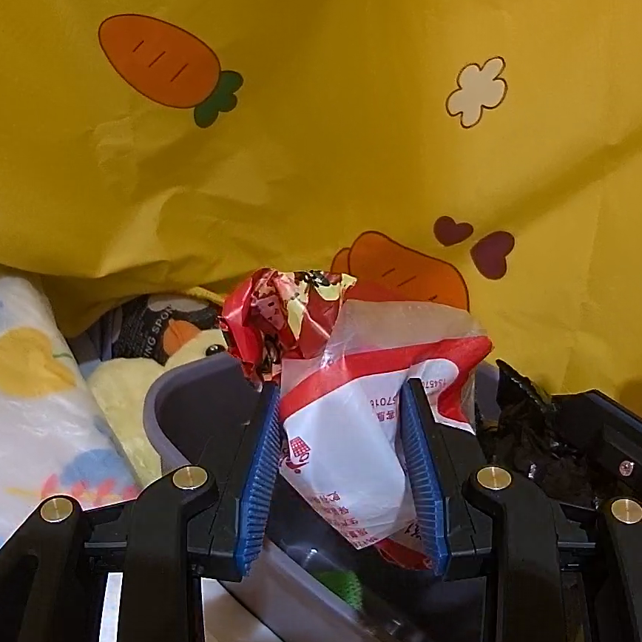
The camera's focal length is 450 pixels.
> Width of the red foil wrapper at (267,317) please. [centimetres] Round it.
About 4 centimetres
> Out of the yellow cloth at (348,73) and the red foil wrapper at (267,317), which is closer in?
The red foil wrapper
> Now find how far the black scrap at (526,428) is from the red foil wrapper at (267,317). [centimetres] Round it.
About 11 centimetres
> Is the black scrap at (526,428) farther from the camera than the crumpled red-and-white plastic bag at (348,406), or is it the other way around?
The black scrap
